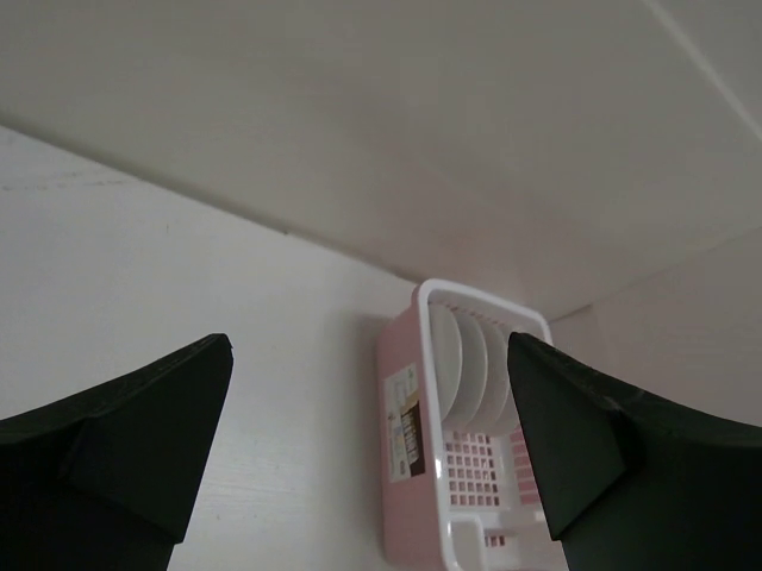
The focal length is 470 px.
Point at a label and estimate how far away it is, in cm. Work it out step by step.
Pixel: (400, 387)
Opposite edges: (400, 370), (408, 479)
Span in the image = sqrt((408 - 400)^2 + (479 - 370)^2) = 109 px
Real span ≈ 14.9 cm
Distance from the camera = focal length * real span / span in the image = 470 * 14.9 / 109 = 64.2 cm
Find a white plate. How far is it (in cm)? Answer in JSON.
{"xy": [445, 333], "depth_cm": 63.3}
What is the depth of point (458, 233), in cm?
79.5
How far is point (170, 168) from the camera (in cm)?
63.9
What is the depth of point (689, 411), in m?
0.084
